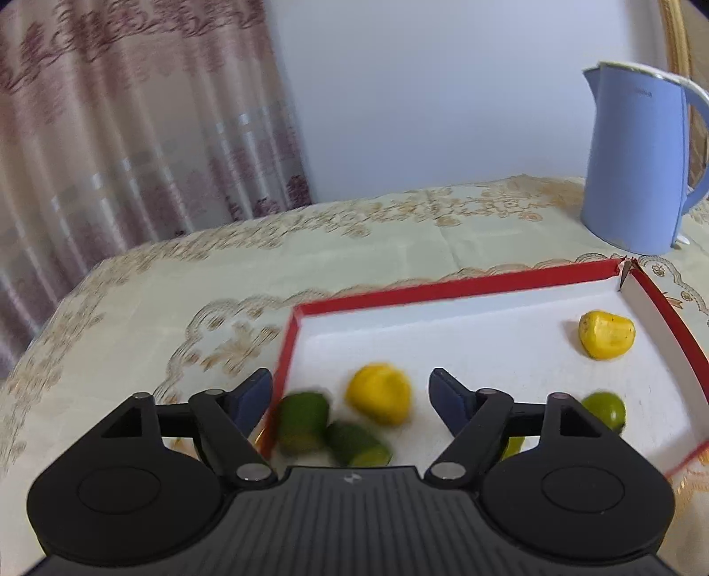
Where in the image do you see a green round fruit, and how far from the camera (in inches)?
[604, 410], 5.6 inches

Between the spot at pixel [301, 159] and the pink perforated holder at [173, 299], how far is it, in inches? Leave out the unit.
not found

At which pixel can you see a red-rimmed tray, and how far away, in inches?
[442, 288], 10.3 inches

